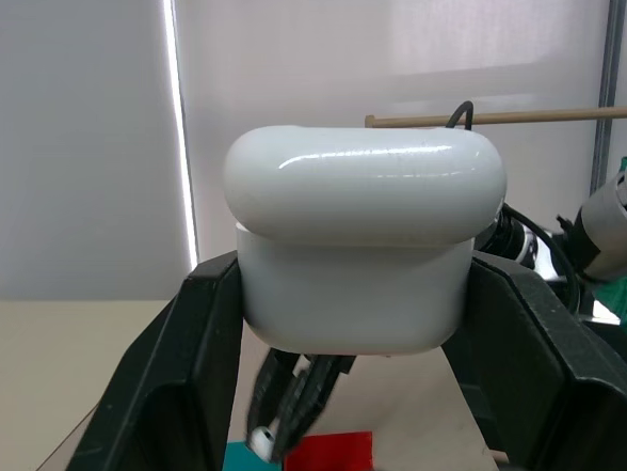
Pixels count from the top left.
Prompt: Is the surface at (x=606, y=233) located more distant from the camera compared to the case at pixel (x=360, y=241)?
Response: yes

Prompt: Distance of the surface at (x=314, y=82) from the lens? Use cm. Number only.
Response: 93.2

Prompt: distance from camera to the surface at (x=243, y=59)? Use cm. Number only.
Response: 91.6

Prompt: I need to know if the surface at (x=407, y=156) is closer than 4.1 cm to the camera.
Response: no

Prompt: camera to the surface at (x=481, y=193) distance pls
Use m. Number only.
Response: 0.073

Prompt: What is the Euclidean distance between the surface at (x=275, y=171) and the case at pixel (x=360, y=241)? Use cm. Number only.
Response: 2.0

